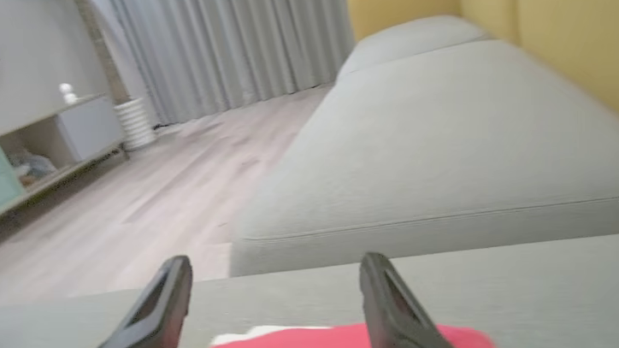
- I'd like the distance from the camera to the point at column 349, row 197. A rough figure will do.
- 56 cm.
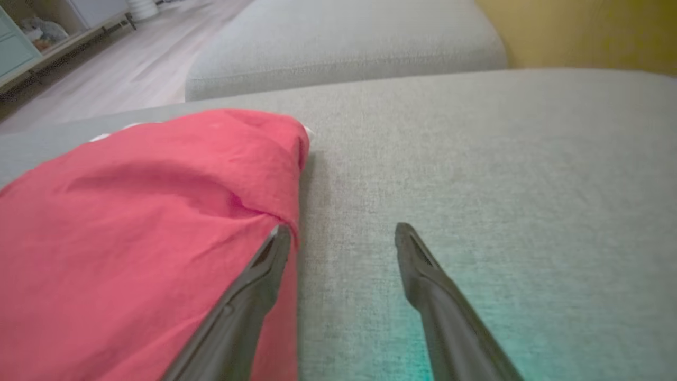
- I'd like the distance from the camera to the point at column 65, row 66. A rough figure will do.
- 186 cm.
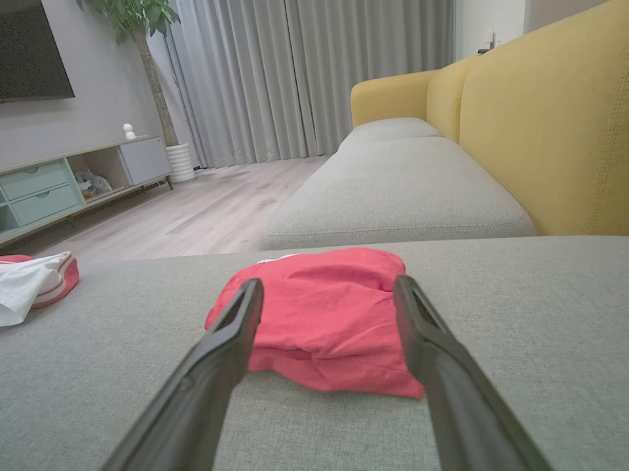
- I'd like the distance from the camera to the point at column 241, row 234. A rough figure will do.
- 172 cm.
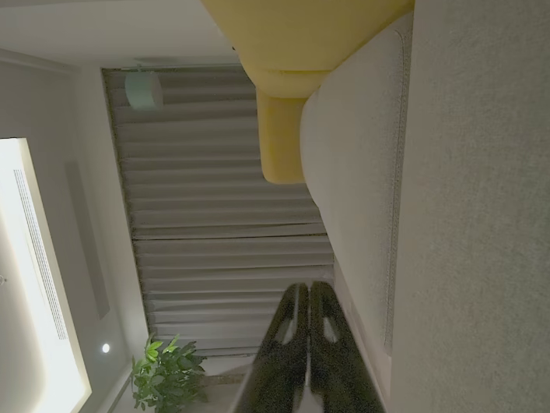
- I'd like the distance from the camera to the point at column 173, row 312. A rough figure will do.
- 414 cm.
